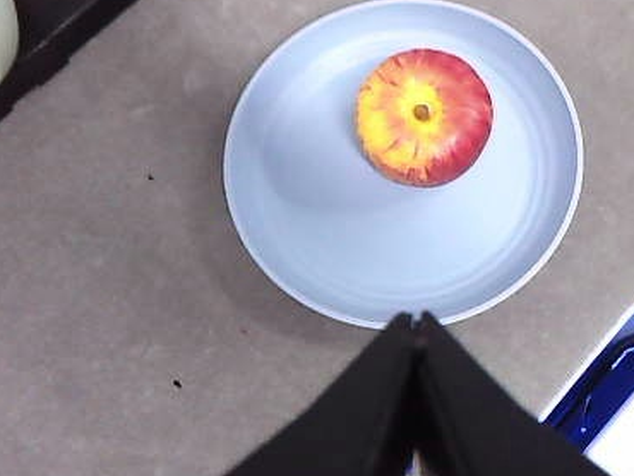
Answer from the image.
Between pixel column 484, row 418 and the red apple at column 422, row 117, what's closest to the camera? Pixel column 484, row 418.
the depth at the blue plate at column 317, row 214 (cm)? Around 43.9 centimeters.
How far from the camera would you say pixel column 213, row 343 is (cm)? Maybe 43.9 centimeters.
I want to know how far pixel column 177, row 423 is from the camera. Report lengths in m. It's roughly 0.430 meters from the lens.
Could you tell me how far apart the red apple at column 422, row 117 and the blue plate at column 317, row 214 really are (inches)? 3.4 inches
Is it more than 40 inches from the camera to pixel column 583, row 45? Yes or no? No.
